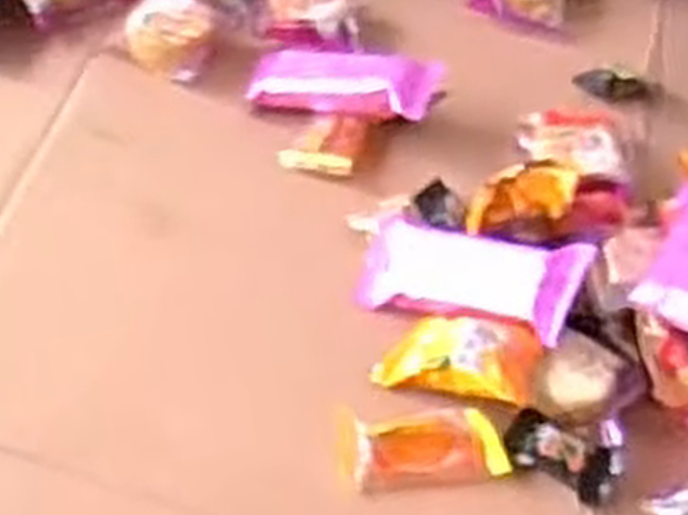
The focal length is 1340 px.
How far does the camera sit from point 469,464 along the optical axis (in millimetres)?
539

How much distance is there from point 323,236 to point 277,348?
69mm

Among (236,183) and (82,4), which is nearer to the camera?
(236,183)

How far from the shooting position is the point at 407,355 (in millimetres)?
562

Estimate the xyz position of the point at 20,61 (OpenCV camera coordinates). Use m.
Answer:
(-0.163, -0.099, 0.668)

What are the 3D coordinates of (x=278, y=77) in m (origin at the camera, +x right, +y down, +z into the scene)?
(-0.033, -0.090, 0.671)

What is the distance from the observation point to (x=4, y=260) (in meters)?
0.575

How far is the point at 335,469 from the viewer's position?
53.3 centimetres

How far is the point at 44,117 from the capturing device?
647 mm

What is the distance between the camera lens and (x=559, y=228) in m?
0.618

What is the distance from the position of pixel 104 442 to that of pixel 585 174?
0.862 feet

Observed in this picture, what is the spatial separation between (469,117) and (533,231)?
9.1 centimetres

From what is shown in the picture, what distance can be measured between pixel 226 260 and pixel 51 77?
15.0 centimetres

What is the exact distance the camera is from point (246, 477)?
0.526 meters

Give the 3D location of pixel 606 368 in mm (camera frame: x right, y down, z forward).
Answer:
(108, 47, 566)

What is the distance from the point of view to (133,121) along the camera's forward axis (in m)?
0.643

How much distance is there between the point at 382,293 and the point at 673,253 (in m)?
0.128

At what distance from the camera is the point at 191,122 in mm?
649

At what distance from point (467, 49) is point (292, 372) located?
24.0 cm
